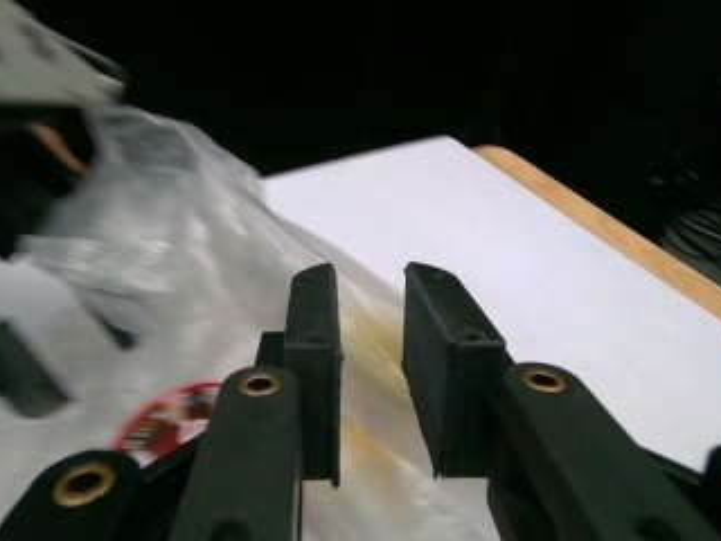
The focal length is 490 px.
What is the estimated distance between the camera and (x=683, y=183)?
64.48 inches

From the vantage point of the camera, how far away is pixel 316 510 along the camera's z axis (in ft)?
0.720

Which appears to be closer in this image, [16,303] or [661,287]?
[16,303]

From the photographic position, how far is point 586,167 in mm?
1506

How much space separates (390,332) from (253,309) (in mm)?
84

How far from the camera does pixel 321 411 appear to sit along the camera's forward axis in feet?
0.247

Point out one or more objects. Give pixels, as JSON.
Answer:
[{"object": "bag", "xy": [176, 226]}]

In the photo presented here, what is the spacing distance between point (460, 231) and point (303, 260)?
13.3 cm

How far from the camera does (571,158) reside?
1.515 m

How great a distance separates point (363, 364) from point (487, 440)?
0.204 metres

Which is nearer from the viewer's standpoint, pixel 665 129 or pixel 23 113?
pixel 23 113

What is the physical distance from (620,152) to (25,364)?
5.164 feet

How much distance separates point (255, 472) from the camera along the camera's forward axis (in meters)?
0.052

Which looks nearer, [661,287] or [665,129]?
[661,287]

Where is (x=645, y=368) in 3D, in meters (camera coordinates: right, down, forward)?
(0.172, 0.060, 0.308)

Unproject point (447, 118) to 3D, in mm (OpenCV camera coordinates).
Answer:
(253, -449, 1464)

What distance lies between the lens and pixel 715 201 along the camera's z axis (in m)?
1.781

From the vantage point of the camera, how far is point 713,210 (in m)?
1.764
